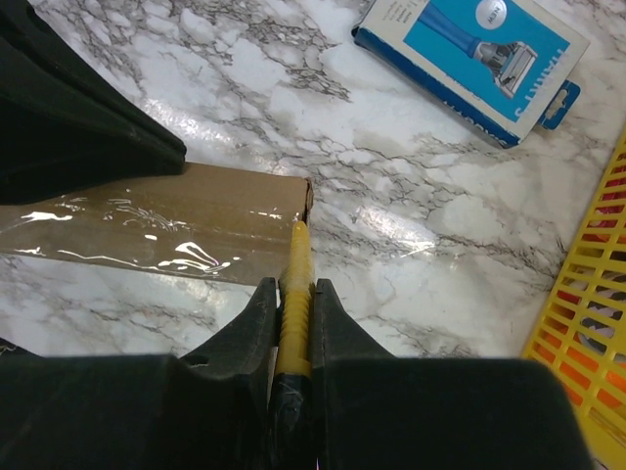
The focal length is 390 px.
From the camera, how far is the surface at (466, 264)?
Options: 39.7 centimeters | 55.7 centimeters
39.7 centimeters
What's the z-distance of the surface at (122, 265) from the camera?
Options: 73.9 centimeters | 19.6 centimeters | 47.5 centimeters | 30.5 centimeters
19.6 centimeters
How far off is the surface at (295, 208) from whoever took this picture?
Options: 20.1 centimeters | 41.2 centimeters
20.1 centimeters
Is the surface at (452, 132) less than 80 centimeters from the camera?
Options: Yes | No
Yes
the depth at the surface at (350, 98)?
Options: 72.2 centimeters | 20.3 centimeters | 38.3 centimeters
38.3 centimeters
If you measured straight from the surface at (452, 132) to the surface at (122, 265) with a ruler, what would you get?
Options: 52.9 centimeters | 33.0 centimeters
33.0 centimeters
